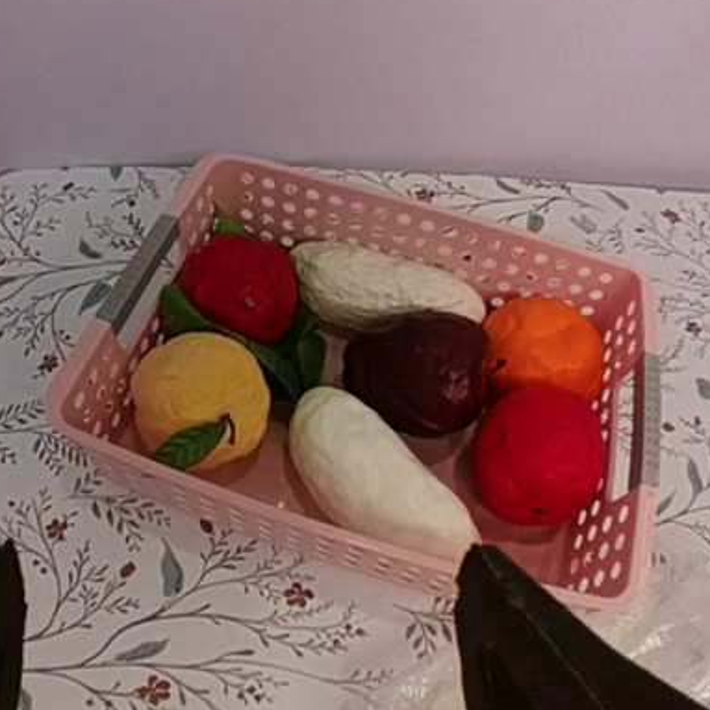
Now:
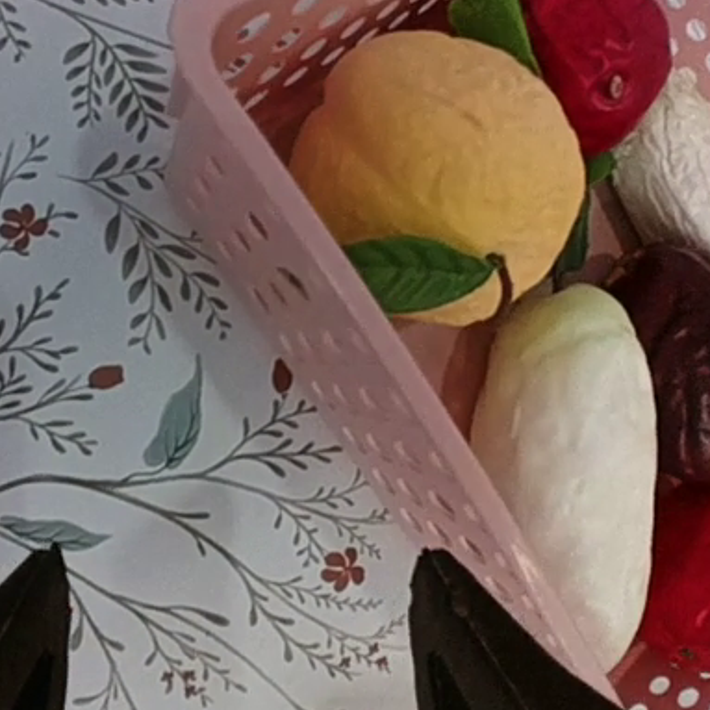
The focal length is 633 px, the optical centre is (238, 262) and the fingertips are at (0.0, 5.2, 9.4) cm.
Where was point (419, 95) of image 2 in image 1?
[151, 381]
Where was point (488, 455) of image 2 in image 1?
[311, 495]
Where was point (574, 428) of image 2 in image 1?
[323, 455]
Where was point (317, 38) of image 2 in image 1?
[117, 380]
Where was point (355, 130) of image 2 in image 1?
[141, 409]
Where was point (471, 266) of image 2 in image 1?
[212, 427]
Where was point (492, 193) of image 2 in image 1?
[195, 397]
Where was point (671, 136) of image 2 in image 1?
[326, 281]
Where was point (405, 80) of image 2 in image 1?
[145, 379]
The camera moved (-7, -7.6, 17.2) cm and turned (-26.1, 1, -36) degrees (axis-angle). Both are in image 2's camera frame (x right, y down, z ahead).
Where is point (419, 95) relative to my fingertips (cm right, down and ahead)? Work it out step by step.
Same point in image 1: (151, 381)
Lens distortion: small
Corrected for the turn = (151, 381) rotated by (26.1, -1, 36) degrees = (173, 24)
Parallax in x = 173 - 419 = -246 px
Pixels from centre = 173 - 238 = -65 px
Depth = (focal length * move right - pixels from centre * move ahead) / parallax = (633 * (-7) - (-65) * 17.2) / (-246) = (-4431 - (-1118)) / (-246) = -3313 / (-246) = 13.5 cm
Right of the camera: about 4.1 cm
Down from the camera: about -3.8 cm
Offset = (right, down, depth) - fingertips = (4.1, -3.8, 13.5) - (0.0, 5.2, 9.4) = (4.1, -9.0, 4.1) cm
Between the fingers? no
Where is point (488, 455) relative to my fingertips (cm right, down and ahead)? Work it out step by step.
Same point in image 1: (311, 495)
Lens distortion: too large to triangulate
Depth by eye: about 16.1 cm
Right of the camera: about 6.9 cm
Down from the camera: about 5.3 cm
Offset = (right, down, depth) - fingertips = (6.9, 5.3, 16.1) - (0.0, 5.2, 9.4) = (6.9, 0.1, 6.7) cm
Between the fingers? no
